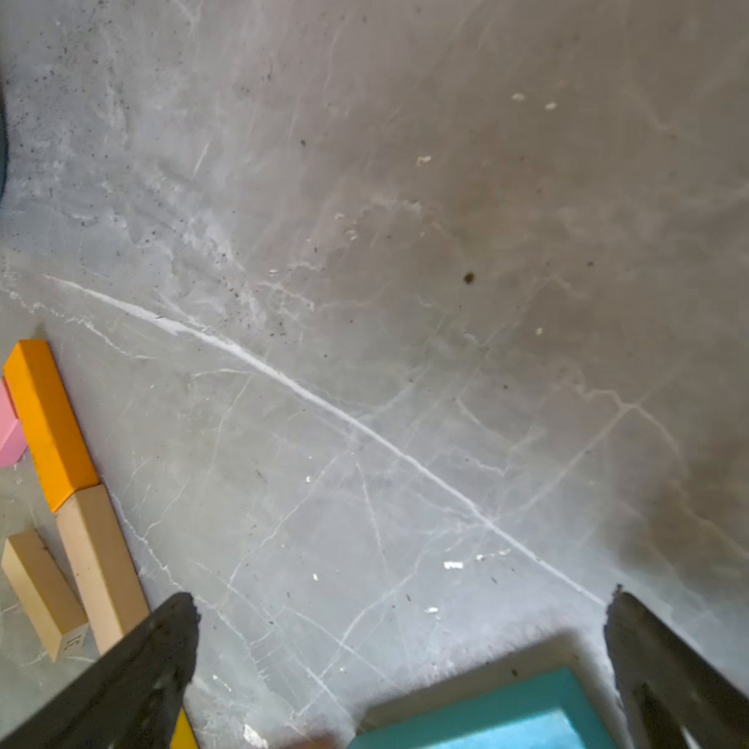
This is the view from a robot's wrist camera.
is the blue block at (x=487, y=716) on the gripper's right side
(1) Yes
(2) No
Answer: 1
